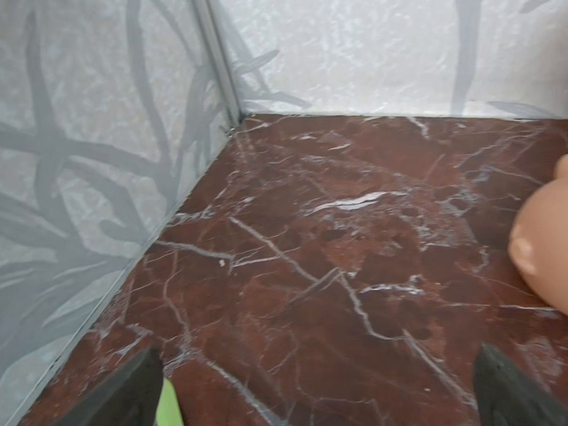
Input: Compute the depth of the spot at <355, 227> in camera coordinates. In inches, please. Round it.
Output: 13 inches
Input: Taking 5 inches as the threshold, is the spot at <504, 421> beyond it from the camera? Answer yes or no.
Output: no
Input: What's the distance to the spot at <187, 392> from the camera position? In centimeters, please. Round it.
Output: 27 centimeters
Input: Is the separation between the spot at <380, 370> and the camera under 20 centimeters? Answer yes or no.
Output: no
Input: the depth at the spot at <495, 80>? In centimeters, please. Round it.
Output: 42 centimeters
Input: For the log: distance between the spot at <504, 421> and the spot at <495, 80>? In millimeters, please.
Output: 484 millimeters
